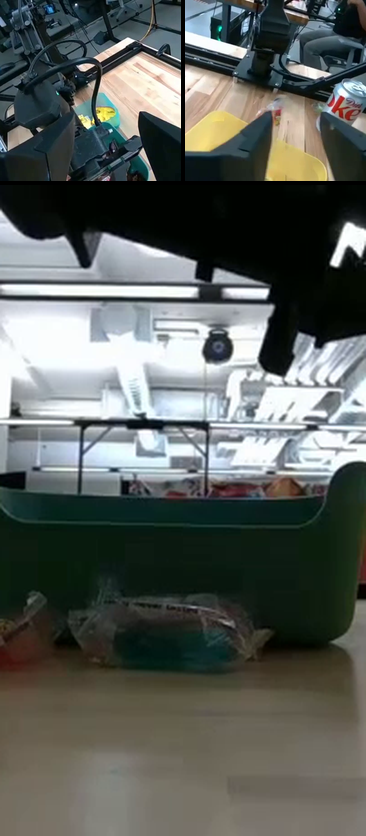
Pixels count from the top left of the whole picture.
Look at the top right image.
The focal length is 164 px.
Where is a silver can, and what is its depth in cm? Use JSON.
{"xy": [350, 100], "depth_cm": 28.4}
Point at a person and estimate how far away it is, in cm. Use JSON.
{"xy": [357, 20], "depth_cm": 140.8}
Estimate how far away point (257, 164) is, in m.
0.07
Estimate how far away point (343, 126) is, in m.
0.08
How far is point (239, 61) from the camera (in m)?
0.48
